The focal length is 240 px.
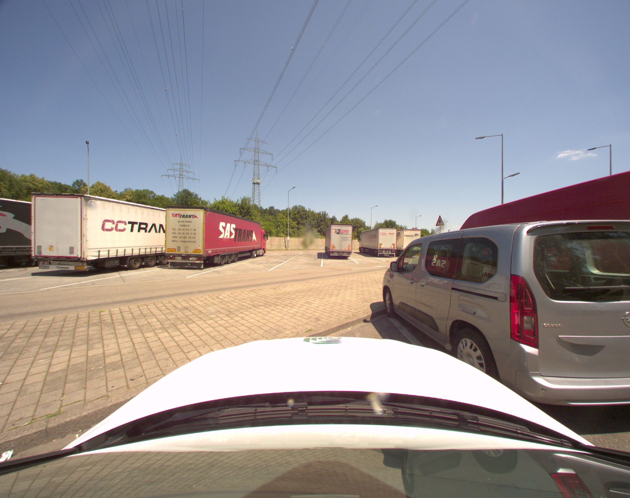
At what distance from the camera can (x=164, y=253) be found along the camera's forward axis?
17.2 meters

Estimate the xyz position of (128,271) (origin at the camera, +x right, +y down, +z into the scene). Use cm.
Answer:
(-1129, 140, 1396)

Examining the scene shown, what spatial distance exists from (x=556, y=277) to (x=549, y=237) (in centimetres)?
39

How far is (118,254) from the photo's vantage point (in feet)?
43.8

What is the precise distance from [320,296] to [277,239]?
41664 mm

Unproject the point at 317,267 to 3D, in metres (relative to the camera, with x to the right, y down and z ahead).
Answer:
(-0.16, 1.52, 18.23)

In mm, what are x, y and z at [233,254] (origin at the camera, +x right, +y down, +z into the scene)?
(-7316, 565, 20013)

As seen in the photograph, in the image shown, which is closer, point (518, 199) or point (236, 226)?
point (518, 199)

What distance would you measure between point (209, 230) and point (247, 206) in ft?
102

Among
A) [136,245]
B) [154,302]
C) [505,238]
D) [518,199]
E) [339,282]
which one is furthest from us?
[136,245]

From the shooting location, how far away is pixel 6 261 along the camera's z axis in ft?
46.0

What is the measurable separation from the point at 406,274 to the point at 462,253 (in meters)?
1.44

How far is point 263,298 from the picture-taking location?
6.39 meters

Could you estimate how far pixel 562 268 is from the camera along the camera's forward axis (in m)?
2.00

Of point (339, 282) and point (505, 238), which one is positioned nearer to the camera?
point (505, 238)

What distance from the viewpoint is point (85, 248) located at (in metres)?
11.5

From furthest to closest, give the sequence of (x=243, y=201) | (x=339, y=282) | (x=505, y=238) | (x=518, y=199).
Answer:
(x=243, y=201) → (x=339, y=282) → (x=518, y=199) → (x=505, y=238)

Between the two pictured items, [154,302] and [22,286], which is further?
[22,286]

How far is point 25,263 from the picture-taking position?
47.6 feet

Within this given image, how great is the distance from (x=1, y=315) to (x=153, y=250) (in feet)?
38.6

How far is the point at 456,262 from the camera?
113 inches

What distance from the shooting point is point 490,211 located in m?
5.93

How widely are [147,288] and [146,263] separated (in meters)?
8.35
